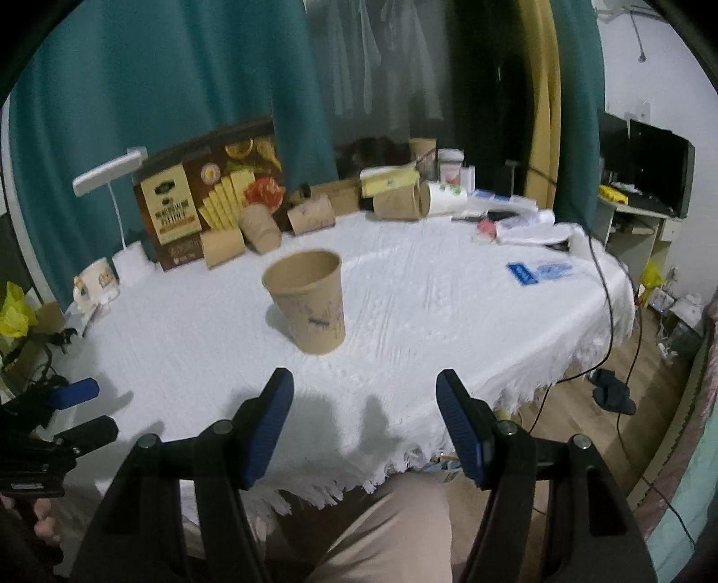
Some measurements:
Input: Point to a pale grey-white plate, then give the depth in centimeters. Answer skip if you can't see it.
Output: skip
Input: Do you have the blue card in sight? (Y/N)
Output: Y
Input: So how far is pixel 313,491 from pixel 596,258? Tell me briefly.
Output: About 50.7 cm apart.
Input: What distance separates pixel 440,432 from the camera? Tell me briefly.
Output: About 22.7 cm from the camera.
